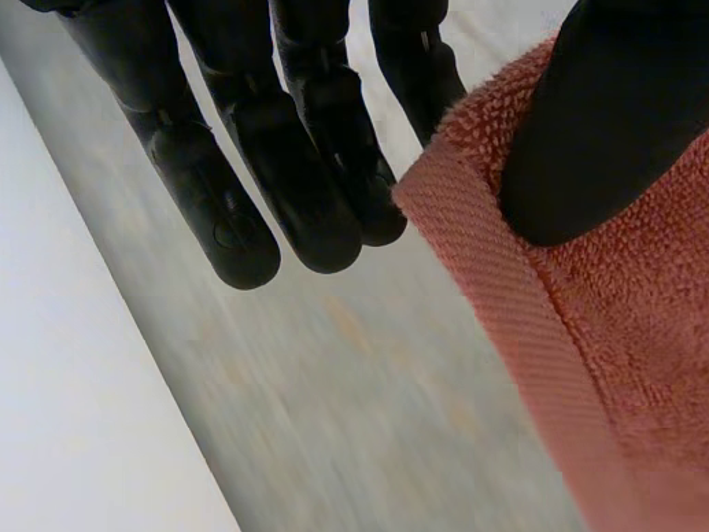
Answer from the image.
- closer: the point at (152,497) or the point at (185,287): point at (152,497)
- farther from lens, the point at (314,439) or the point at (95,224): point at (95,224)
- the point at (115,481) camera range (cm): 53
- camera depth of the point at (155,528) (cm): 52
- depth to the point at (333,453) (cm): 56
